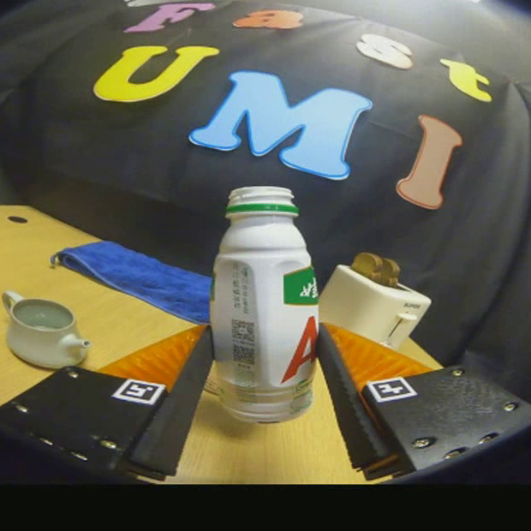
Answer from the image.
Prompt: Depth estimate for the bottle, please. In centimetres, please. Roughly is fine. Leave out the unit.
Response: 12

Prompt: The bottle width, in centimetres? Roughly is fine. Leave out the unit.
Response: 5

